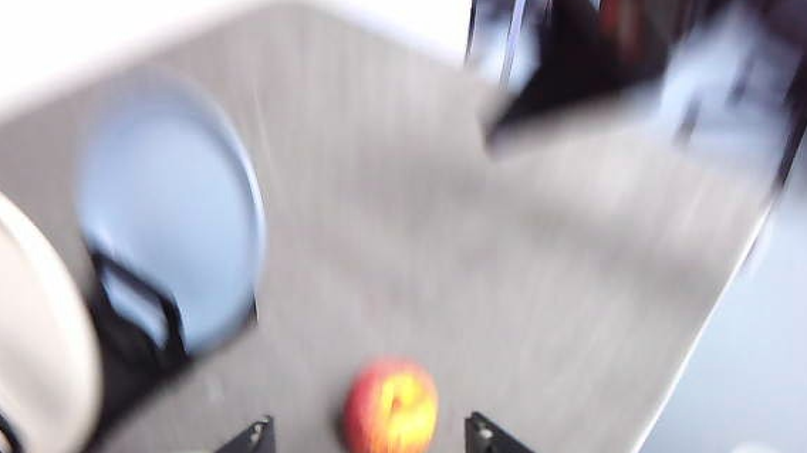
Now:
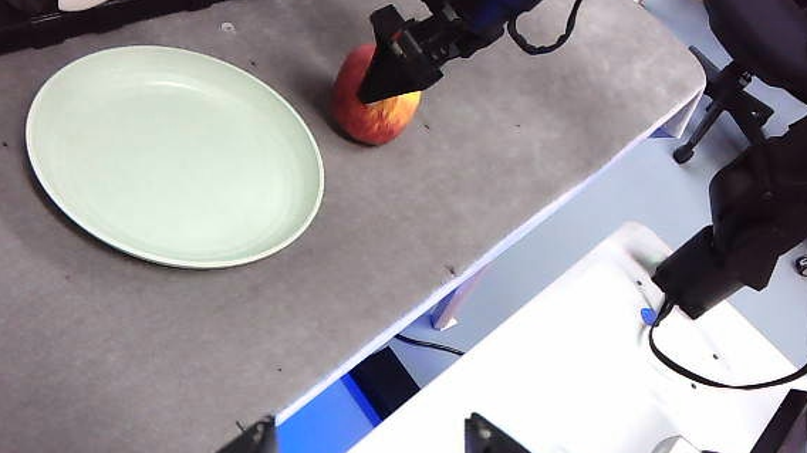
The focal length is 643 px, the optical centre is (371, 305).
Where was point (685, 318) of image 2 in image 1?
out of view
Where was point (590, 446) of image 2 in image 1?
out of view
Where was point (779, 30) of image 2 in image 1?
out of view
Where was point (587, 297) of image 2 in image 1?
out of view
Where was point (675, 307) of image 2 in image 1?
out of view
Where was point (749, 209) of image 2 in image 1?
out of view
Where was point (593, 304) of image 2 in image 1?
out of view
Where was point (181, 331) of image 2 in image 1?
out of view
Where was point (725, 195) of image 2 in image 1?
out of view
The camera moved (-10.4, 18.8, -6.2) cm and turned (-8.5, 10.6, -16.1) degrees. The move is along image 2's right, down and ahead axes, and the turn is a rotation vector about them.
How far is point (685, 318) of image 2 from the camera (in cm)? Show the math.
Same point in image 1: out of view, so can't triangulate
Depth ≈ 58.9 cm
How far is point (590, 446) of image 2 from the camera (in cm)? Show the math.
Same point in image 1: out of view, so can't triangulate
Depth ≈ 48.3 cm
